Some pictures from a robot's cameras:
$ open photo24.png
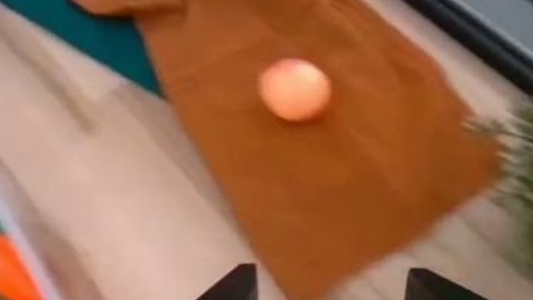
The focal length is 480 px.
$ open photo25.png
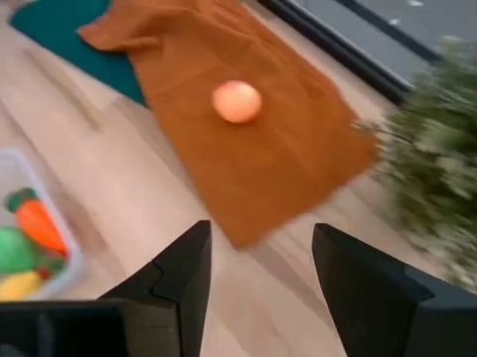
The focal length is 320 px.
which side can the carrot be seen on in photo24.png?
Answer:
Left.
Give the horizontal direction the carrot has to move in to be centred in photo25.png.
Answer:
Right.
